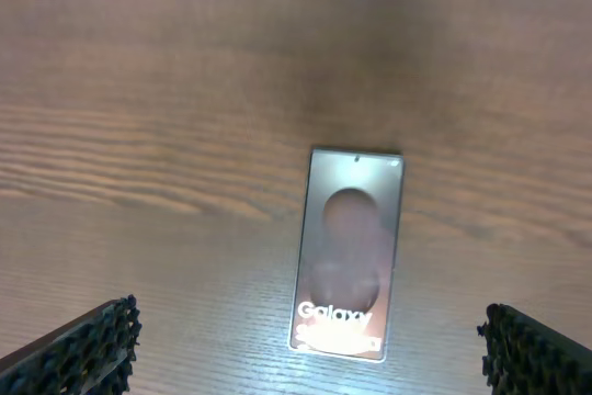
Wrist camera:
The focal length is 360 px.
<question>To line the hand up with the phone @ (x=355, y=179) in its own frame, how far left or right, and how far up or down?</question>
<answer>Right: 3.0 cm; down: 4.1 cm</answer>
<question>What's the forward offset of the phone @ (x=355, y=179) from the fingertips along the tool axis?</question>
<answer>~19.4 cm</answer>
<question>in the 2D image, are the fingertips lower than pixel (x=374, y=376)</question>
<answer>No</answer>
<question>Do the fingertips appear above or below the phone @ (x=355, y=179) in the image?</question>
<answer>Below</answer>
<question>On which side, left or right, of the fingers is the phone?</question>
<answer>Right</answer>
